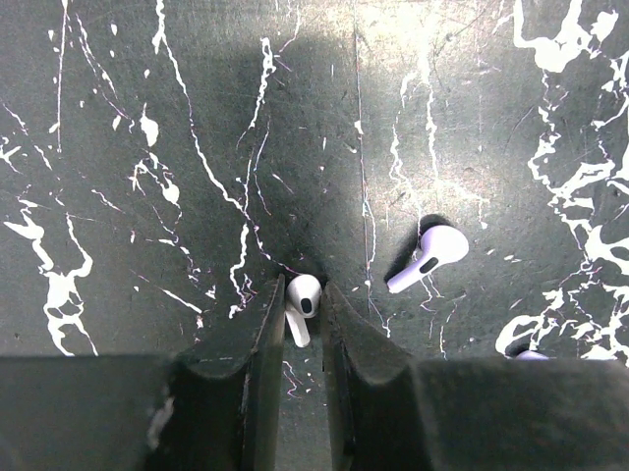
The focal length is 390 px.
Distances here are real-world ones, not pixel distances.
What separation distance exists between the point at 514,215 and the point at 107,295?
0.159 metres

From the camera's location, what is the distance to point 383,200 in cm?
13.7

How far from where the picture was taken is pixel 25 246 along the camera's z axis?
144mm

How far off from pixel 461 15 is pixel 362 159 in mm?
52

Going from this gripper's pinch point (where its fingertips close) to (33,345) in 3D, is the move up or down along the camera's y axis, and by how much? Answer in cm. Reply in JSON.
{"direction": "down", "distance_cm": 2.7}

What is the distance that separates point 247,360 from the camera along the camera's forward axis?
0.234 feet

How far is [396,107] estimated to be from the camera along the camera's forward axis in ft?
0.411

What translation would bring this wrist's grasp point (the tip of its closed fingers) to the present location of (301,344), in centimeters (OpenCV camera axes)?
(-0.1, 2.5, 0.9)

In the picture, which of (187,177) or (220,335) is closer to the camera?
(220,335)

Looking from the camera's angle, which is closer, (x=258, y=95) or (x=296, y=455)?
(x=258, y=95)

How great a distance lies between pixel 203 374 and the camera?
0.043 meters

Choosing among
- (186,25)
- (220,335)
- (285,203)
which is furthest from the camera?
(285,203)

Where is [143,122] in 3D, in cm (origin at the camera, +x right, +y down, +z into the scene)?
(-5.4, -3.8, 12.7)

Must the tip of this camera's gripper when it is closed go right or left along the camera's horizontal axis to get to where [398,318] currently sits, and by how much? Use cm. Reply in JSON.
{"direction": "right", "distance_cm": 3.9}

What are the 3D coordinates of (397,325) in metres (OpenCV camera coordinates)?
(0.037, 0.036, 0.158)

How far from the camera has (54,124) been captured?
12.7cm

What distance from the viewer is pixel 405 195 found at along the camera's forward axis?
0.136m

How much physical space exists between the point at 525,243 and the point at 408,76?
0.076 metres

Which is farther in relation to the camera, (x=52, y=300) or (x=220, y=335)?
(x=52, y=300)

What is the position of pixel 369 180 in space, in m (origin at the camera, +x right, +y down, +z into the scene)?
(0.021, -0.020, 0.134)

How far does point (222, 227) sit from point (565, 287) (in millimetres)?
135

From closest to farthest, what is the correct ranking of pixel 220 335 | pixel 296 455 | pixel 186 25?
1. pixel 220 335
2. pixel 186 25
3. pixel 296 455

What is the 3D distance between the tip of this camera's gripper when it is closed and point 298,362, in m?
0.038

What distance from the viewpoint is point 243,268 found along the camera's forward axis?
0.148 metres

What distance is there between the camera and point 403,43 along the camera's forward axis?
118mm

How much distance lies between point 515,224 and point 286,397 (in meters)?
0.120

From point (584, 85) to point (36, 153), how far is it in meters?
0.183
